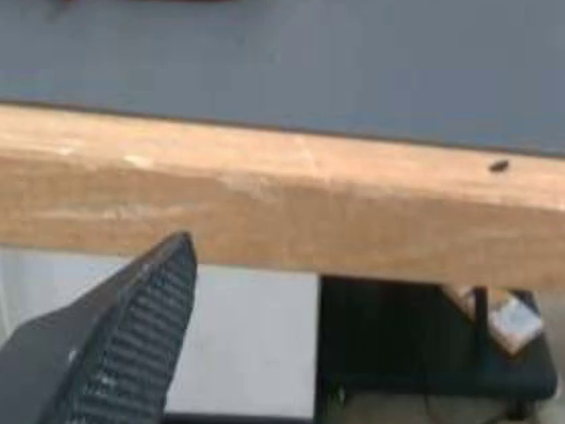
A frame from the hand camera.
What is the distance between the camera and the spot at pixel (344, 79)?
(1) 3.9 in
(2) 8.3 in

2

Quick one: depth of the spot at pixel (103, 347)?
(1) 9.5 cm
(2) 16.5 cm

1

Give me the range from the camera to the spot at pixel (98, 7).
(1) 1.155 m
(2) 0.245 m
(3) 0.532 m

2

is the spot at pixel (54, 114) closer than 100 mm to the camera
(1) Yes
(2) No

2

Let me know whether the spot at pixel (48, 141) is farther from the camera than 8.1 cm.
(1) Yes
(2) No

1

